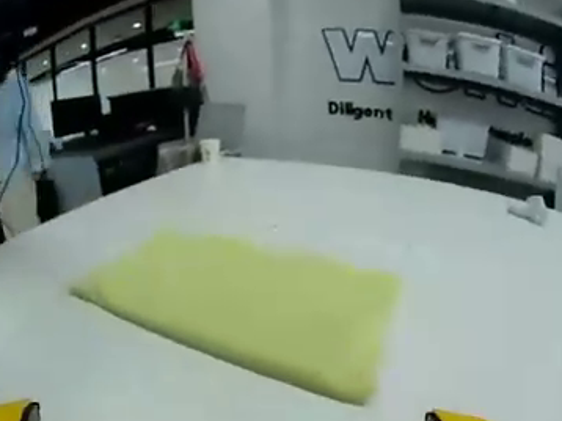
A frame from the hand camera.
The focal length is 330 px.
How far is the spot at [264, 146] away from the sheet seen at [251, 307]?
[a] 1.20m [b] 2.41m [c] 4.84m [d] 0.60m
b
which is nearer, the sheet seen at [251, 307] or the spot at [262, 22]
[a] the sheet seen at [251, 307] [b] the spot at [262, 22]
a
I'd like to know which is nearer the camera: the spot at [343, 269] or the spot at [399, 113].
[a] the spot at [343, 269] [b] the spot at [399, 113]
a
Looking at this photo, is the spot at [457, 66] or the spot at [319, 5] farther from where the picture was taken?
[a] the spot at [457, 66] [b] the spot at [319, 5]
b
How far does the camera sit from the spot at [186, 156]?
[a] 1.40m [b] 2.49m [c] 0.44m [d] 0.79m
b
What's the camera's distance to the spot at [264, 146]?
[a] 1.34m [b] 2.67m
b
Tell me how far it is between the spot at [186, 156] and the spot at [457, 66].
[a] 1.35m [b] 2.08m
b
